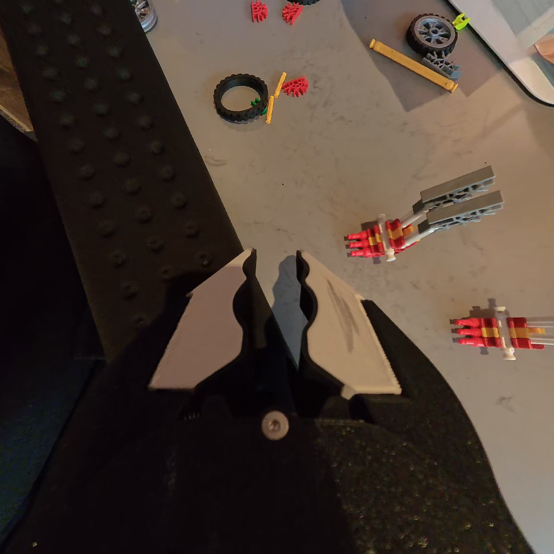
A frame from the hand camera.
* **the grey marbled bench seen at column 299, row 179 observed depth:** 0.184 m
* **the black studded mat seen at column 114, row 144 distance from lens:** 0.158 m
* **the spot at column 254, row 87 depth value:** 0.198 m
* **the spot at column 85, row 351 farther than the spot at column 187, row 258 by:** 0.024 m
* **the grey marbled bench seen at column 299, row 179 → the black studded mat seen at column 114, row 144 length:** 0.132 m
